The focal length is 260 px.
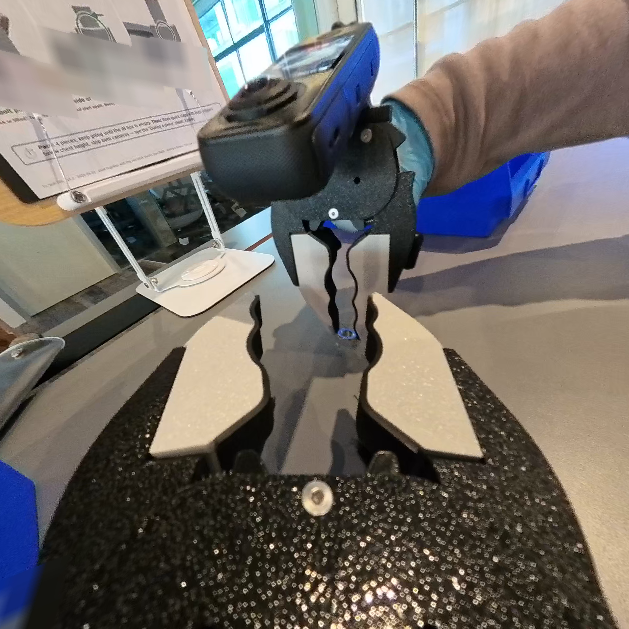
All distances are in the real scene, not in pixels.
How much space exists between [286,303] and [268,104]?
0.242 meters

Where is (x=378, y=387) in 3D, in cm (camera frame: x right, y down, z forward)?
(1.9, 2.1, 7.7)

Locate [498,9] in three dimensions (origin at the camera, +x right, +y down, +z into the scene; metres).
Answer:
(1.851, -3.070, 2.655)

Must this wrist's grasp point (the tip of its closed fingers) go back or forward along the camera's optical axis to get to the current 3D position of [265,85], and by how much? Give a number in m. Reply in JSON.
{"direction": "back", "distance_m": 0.059}

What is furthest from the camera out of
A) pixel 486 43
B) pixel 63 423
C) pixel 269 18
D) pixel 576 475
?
pixel 269 18

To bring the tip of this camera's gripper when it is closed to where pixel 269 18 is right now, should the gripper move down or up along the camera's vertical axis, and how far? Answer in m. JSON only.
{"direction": "up", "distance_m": 4.209}

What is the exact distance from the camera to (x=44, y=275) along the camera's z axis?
109.86 inches

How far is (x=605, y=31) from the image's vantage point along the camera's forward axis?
0.150m

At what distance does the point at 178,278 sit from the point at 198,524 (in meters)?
0.460

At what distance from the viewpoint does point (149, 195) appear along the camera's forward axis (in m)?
3.193

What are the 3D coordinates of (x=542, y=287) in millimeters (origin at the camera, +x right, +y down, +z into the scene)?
(200, -24, 231)

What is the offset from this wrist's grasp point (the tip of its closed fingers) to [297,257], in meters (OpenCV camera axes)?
(-0.012, -0.032, 0.046)

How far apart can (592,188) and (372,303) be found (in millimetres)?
444

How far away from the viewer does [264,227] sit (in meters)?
0.581

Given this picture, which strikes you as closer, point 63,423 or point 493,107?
point 493,107

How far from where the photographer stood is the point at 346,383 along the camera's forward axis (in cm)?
20.2

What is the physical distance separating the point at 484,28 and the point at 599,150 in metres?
3.811

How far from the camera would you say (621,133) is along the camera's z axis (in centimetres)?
18.2

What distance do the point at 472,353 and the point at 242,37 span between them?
19.729ft

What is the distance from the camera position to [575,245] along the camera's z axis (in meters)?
0.265

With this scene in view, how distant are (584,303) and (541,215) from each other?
18.3cm

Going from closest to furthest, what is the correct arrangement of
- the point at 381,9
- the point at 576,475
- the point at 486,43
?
1. the point at 576,475
2. the point at 486,43
3. the point at 381,9

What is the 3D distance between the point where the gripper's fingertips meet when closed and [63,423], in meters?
0.275

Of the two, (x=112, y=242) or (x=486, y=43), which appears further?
(x=112, y=242)

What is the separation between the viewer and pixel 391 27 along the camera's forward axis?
3.176 metres

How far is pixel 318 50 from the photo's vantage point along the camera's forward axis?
106 millimetres

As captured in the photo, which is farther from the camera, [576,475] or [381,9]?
[381,9]
